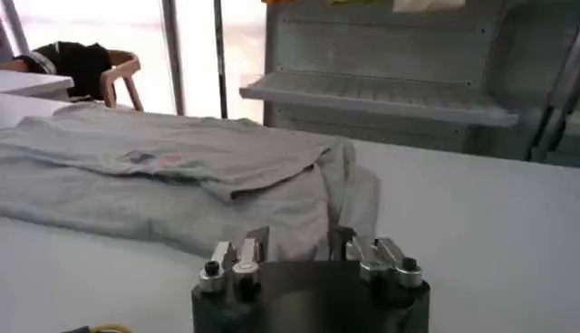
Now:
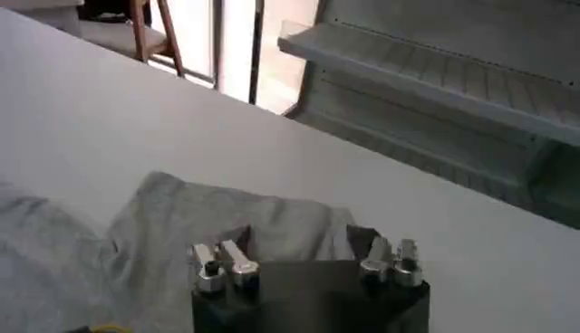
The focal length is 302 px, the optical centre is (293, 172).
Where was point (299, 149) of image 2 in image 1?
[278, 139]
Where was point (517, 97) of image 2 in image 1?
[431, 98]
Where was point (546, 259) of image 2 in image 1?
[440, 165]
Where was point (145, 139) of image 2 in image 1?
[175, 147]
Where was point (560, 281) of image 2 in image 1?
[448, 173]
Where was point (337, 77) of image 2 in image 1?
[293, 114]
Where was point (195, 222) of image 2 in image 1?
[226, 177]
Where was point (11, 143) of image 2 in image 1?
[88, 160]
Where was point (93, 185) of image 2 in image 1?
[154, 171]
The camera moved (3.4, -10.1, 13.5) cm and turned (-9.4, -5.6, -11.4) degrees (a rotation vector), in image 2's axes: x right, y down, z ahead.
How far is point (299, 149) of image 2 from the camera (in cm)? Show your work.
Match in image 1: (278, 139)
Lens distortion: small
With the camera's turn undone = (278, 139) rotated by (9.4, 5.6, 11.4) degrees = (320, 88)
Parallax in y = 88 - 149 = -61 px
Pixels from centre = 88 - 172 = -84 px
Depth = (focal length * move down - pixels from centre * move ahead) / parallax = (302 * (-10.1) - (-84) * 13.5) / (-61) = (-3050.2 - (-1134)) / (-61) = -1916.2 / (-61) = 31.4 cm
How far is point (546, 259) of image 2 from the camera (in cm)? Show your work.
Match in image 1: (440, 165)
Lens distortion: small
With the camera's turn undone = (440, 165) rotated by (9.4, 5.6, 11.4) degrees = (483, 148)
Parallax in y = 148 - 259 = -111 px
Pixels from centre = 148 - 172 = -24 px
Depth = (focal length * move down - pixels from centre * move ahead) / parallax = (302 * (-10.1) - (-24) * 13.5) / (-111) = (-3050.2 - (-324)) / (-111) = -2726.2 / (-111) = 24.6 cm
